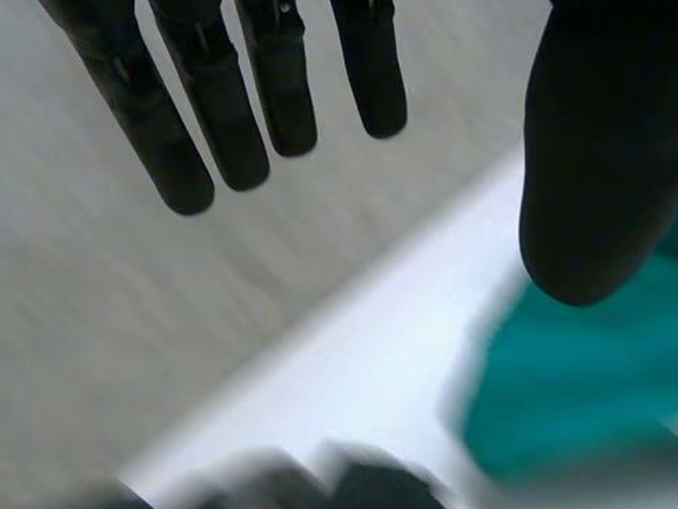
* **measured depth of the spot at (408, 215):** 83.0 cm
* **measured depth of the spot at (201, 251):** 69.1 cm
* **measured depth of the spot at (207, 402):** 69.3 cm
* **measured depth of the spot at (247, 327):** 71.7 cm
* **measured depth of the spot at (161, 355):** 66.9 cm
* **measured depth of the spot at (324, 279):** 76.7 cm
